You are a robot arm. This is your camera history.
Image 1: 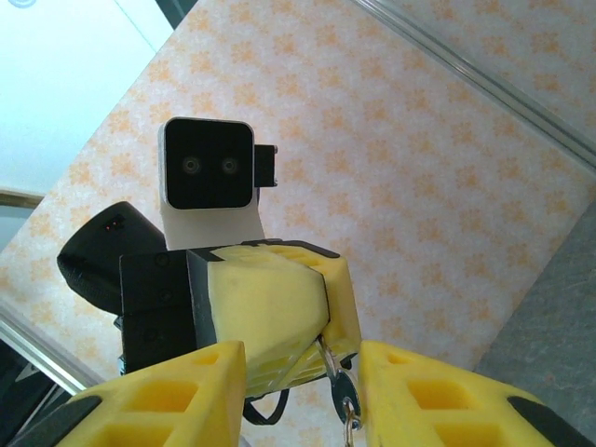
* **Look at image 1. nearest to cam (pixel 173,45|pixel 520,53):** Pixel 520,53
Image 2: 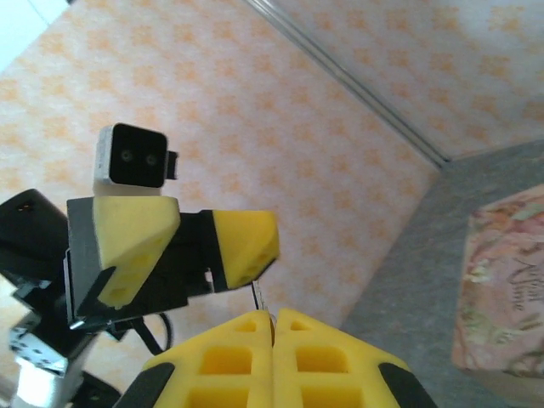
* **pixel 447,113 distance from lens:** 76.3 cm
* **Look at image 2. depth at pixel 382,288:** 72.8 cm
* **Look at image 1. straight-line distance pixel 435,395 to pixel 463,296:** 77.1 cm
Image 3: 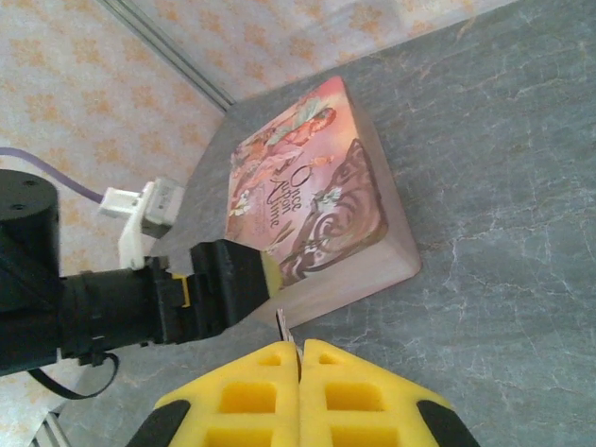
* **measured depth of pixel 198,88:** 85.6 cm
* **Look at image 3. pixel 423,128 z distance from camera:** 42.0 cm
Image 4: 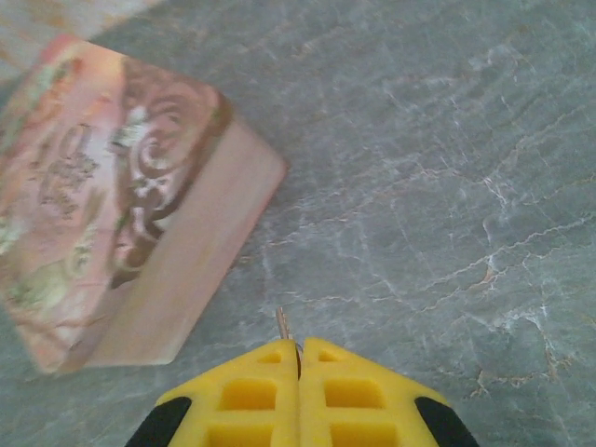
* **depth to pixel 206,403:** 6.3 cm
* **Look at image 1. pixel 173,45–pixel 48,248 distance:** 52.3 cm
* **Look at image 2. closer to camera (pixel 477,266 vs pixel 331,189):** Pixel 477,266
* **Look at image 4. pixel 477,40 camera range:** 22.9 cm
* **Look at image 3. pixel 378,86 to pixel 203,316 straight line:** 41.1 cm
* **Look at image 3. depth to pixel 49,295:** 21.9 cm
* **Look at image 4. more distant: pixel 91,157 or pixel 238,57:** Pixel 238,57
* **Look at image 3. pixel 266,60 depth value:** 73.2 cm
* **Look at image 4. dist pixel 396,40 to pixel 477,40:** 5.4 cm
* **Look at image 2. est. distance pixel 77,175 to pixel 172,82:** 29.8 cm
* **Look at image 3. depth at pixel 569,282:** 25.3 cm
